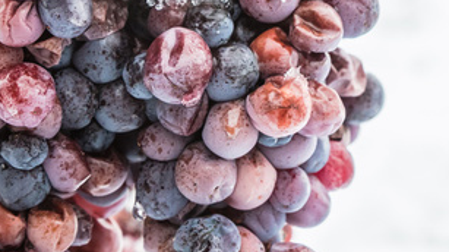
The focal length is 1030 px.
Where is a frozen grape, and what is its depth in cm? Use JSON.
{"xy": [177, 66], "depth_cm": 19.5}
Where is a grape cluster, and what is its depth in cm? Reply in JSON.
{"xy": [136, 131], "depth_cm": 22.3}
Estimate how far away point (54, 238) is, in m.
0.212
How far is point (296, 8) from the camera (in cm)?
21.1
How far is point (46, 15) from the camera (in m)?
0.193
